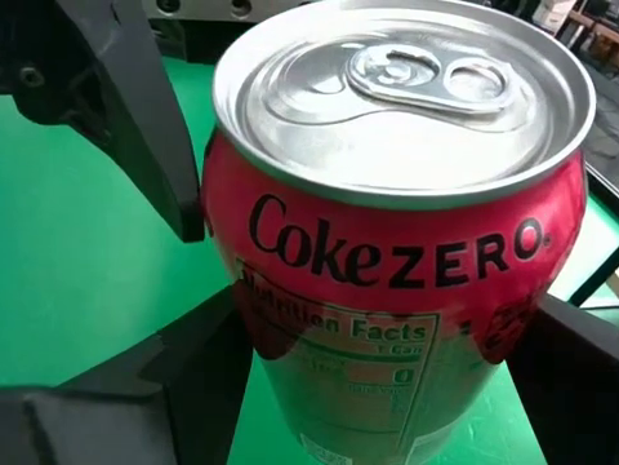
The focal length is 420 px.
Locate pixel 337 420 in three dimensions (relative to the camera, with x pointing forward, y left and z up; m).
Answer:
(0.086, -0.006, -0.039)

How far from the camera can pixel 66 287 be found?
0.23 metres

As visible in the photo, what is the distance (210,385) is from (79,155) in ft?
0.94

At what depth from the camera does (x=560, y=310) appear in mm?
80

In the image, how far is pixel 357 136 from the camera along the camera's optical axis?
0.06 metres

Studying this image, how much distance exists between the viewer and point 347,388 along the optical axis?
0.246 ft

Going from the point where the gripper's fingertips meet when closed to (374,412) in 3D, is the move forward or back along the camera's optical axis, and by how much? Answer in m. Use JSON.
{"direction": "back", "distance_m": 0.028}

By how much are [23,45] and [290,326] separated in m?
0.09

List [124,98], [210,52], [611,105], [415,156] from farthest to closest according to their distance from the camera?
[611,105] → [210,52] → [124,98] → [415,156]

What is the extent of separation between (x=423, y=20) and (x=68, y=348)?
205mm

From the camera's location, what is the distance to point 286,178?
56 mm

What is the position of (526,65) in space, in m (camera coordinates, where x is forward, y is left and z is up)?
(0.069, -0.038, 0.029)

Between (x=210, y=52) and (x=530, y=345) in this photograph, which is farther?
(x=210, y=52)

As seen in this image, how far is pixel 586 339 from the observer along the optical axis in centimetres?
6.7

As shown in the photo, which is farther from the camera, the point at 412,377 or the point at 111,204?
the point at 111,204

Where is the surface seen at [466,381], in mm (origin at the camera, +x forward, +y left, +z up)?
(78, -30, -29)

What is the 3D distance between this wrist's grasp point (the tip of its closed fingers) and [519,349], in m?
0.03

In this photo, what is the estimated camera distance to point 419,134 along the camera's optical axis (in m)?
0.06

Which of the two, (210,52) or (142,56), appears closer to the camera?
(142,56)

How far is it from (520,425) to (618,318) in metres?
0.17

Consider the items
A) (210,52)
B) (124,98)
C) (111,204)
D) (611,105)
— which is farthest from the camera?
(611,105)

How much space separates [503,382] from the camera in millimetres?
249

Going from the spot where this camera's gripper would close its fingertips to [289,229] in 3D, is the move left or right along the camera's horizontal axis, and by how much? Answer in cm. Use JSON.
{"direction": "left", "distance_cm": 2.3}

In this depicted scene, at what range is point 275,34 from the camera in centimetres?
7.5

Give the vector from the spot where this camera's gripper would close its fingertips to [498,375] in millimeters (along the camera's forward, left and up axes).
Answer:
(146, -99, -72)

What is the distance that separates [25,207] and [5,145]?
2.69 inches

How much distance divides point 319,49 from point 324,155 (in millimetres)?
26
